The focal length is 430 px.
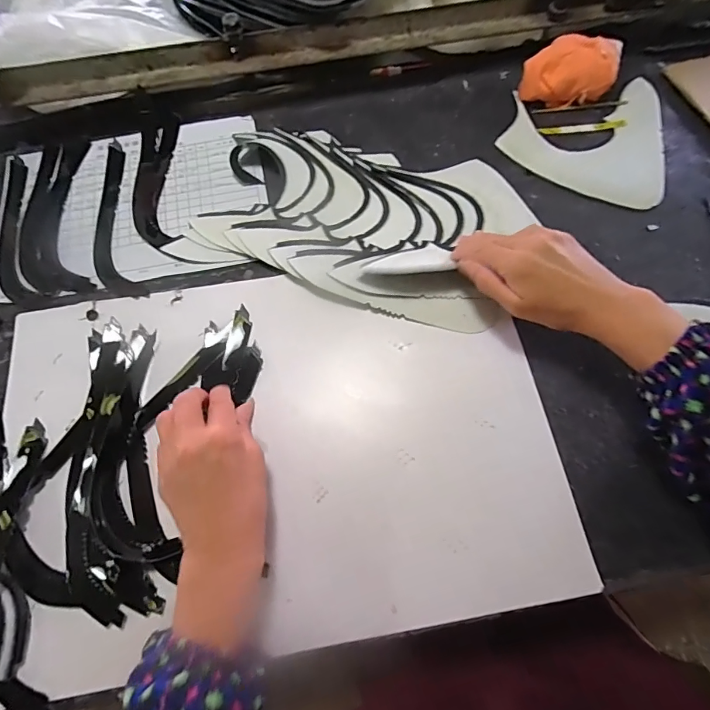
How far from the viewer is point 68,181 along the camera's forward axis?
0.50 metres

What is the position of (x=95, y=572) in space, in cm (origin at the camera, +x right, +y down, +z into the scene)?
(-19.6, 16.5, 33.2)

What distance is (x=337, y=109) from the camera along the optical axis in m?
0.53

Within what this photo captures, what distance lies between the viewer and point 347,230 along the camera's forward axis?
1.460ft

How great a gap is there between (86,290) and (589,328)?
0.46 metres

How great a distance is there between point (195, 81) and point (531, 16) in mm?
408

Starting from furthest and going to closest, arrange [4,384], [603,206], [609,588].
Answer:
[603,206] > [4,384] > [609,588]

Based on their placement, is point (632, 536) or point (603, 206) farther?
point (603, 206)

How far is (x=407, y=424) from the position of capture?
1.229ft

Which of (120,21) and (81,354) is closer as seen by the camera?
(81,354)

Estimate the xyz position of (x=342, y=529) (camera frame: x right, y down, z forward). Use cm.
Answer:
(-1.0, 13.9, 34.6)

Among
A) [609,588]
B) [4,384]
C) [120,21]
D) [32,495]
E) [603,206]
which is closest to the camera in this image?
[609,588]

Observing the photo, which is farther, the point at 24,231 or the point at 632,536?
the point at 24,231

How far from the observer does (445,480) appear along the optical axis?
1.160ft

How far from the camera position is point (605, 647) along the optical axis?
0.42 meters

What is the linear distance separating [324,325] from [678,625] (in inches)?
46.76

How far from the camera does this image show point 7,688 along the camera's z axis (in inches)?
12.21

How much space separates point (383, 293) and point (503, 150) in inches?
9.26

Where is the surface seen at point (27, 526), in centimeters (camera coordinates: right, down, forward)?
(-26.2, 13.8, 35.2)

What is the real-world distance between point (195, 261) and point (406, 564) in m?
0.35

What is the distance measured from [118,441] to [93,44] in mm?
447

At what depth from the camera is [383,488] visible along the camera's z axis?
35.7 cm

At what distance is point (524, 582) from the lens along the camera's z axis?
323 millimetres
